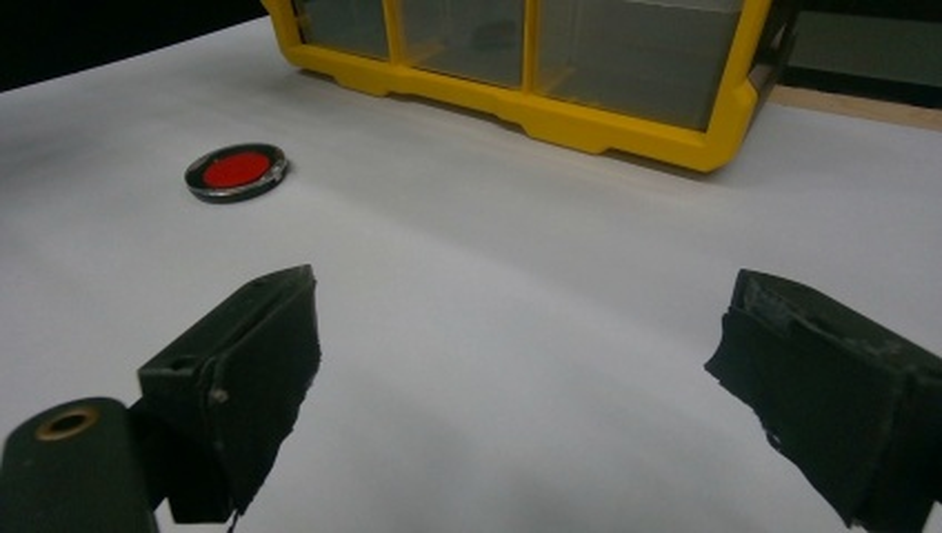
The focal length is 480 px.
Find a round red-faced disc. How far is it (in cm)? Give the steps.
Pixel: (236, 172)
Endpoints: (187, 173), (283, 173)
Size in the image = 283 - 187 = 96 px
Real size ≈ 6.2 cm
Distance from the camera = focal length * real size / size in the image = 480 * 6.2 / 96 = 31.0 cm
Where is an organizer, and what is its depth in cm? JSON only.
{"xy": [632, 76], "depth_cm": 28.2}
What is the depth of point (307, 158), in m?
0.326
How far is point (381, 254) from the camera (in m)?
0.246
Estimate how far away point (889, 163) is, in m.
0.289
